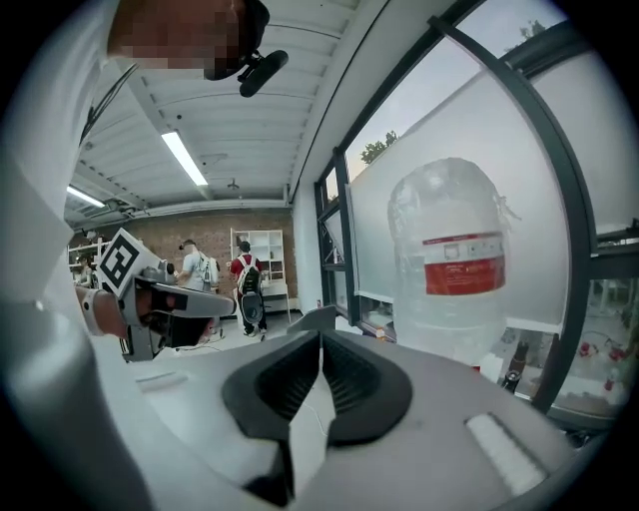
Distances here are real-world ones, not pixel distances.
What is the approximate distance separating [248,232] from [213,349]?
7.391 feet

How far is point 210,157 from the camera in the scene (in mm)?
1777

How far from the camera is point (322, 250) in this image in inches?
98.98

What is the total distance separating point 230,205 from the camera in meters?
2.822

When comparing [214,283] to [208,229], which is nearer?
[214,283]

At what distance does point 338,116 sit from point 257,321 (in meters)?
2.893

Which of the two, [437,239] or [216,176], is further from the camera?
[216,176]

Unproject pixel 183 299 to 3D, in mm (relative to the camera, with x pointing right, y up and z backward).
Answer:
(-154, -50, -134)

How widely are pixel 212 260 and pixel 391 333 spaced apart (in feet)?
8.497

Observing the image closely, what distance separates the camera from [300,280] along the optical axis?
3095 mm

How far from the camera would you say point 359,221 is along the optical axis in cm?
152.9

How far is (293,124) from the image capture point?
5.018ft

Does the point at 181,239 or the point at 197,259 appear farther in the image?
the point at 181,239

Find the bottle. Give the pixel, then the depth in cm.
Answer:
(454, 260), 19.6 cm

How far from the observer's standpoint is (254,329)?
2.404 meters

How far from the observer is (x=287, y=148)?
1.961m

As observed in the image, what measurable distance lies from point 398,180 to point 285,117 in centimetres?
154.1

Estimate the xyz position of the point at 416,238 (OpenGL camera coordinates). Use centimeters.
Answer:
(18.7, 3.4, -25.6)
